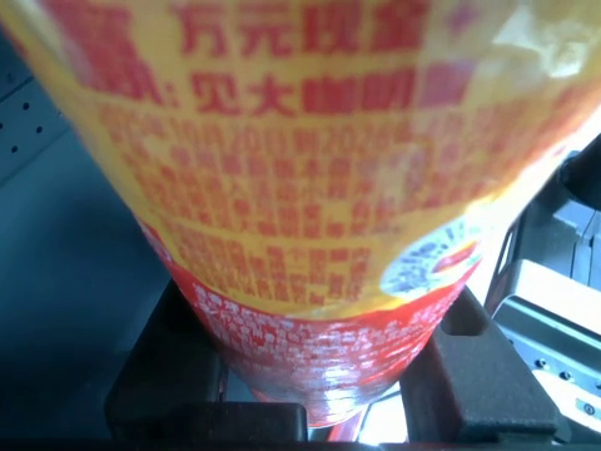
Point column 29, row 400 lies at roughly 9.2 inches from the camera.
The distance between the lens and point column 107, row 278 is 11.0 inches.
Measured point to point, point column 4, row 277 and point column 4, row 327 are 1.4 inches apart.
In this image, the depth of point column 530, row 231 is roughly 16.9 inches.
